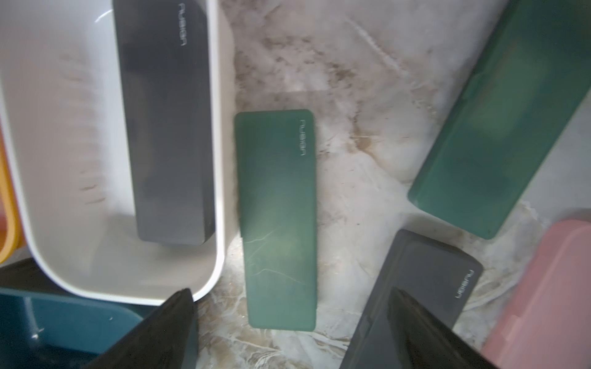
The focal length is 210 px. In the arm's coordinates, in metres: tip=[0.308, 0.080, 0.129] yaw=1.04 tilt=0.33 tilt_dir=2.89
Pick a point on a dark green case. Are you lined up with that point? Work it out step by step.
Dark green case: pixel (276, 217)
Where the gripper would land: (302, 228)
Offset right in the image: about -0.024 m
Offset up in the image: about 0.009 m
Image right, in the arm's axes = (cos(yaw), sin(yaw)) = (cos(1.04), sin(1.04)) = (0.506, 0.862)
Image up, in the arm's axes = (-sin(yaw), cos(yaw)) = (-0.862, 0.506)
Move = offset right * image right + offset up * image up = -0.024 * (0.506, 0.862) + 0.009 * (-0.862, 0.506) = (-0.020, -0.016) m
Goal = tip + move = (0.308, 0.080) + (-0.020, -0.016) = (0.288, 0.064) m
Length of the move = sqrt((-0.020)^2 + (-0.016)^2) = 0.026 m
Lined up (within 0.02 m)? 0.026 >= 0.02, so no
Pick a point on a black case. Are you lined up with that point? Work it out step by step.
Black case: pixel (425, 277)
Where the gripper would land: (302, 228)
Offset right in the image: about 0.110 m
Offset up in the image: about -0.039 m
Image right, in the arm's axes = (cos(yaw), sin(yaw)) = (cos(1.04), sin(1.04)) = (0.506, 0.862)
Image up, in the arm's axes = (-sin(yaw), cos(yaw)) = (-0.862, 0.506)
Move = offset right * image right + offset up * image up = 0.110 * (0.506, 0.862) + (-0.039) * (-0.862, 0.506) = (0.089, 0.075) m
Goal = tip + move = (0.308, 0.080) + (0.089, 0.075) = (0.397, 0.155) m
Length of the move = sqrt(0.089^2 + 0.075^2) = 0.116 m
Lined up (within 0.02 m)? 0.116 >= 0.02, so no
